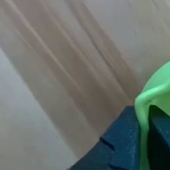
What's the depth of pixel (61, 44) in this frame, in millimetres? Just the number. 145
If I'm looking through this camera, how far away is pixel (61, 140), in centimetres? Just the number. 15.6
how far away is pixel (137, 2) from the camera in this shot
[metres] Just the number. 0.134
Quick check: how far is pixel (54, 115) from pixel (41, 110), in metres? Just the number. 0.008
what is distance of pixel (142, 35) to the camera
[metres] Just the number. 0.137
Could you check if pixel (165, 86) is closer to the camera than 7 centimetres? no
